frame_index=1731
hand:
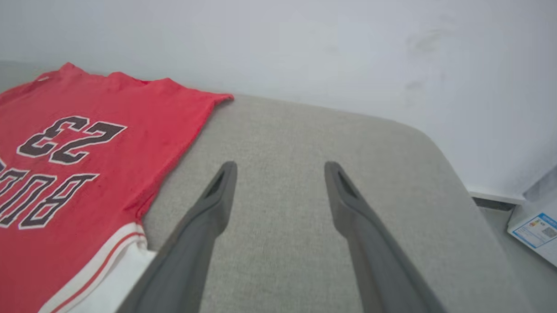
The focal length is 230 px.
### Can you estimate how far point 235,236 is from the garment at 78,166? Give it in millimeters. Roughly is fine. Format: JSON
{"estimate_mm": 190}

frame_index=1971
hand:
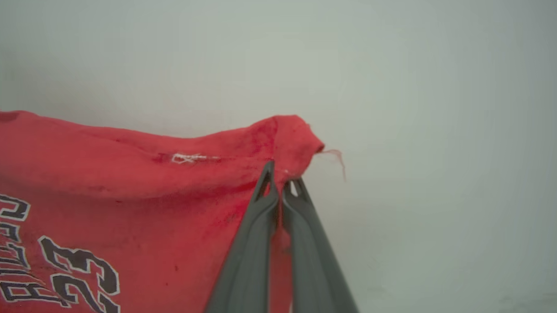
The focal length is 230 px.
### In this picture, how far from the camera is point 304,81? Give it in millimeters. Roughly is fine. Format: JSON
{"estimate_mm": 217}

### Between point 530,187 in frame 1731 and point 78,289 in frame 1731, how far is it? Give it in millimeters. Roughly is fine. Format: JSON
{"estimate_mm": 1065}

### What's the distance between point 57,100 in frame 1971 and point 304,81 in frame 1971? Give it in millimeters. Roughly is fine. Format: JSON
{"estimate_mm": 301}

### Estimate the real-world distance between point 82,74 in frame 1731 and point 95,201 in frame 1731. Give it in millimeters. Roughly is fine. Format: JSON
{"estimate_mm": 359}

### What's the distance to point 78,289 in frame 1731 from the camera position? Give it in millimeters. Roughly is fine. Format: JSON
{"estimate_mm": 162}

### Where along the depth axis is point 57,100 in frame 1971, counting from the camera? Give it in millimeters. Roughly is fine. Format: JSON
{"estimate_mm": 265}

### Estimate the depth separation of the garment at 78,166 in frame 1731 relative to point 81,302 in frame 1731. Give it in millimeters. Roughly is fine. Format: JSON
{"estimate_mm": 80}

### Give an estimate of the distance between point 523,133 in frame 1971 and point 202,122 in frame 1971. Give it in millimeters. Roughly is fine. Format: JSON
{"estimate_mm": 320}

